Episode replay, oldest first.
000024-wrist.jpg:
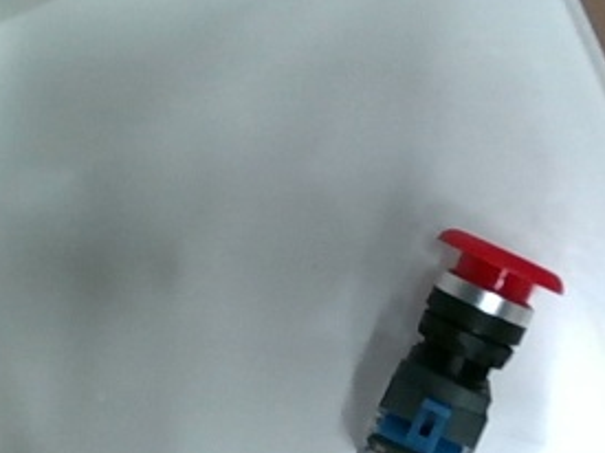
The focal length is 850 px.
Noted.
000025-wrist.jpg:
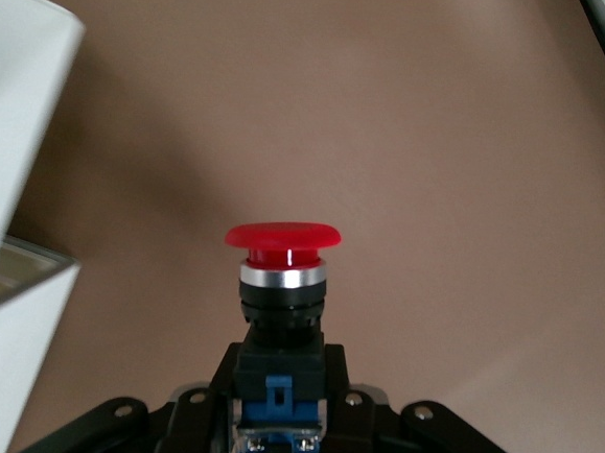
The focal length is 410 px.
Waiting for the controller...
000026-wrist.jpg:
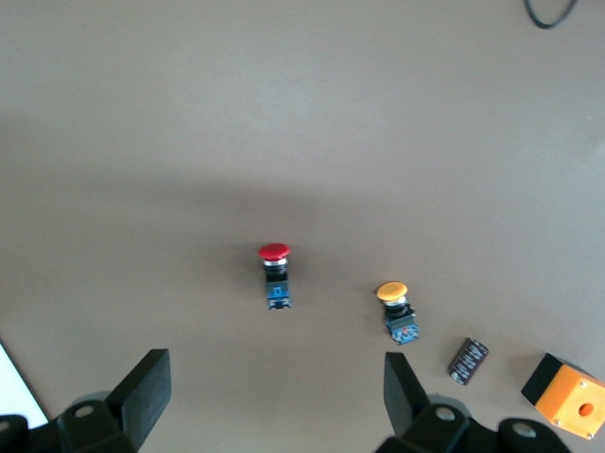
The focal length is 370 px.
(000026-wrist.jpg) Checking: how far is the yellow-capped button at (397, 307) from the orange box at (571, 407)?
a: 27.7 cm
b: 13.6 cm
a
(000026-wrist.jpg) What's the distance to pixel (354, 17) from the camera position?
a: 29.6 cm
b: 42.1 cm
b
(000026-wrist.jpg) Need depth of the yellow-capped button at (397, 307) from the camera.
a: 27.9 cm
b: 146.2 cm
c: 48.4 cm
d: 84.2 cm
c
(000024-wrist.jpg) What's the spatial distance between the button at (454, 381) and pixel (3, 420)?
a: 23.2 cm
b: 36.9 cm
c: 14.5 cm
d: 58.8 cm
c
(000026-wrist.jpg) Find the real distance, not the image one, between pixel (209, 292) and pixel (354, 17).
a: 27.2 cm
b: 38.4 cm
b
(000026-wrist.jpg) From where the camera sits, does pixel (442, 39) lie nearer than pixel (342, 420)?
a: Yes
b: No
a
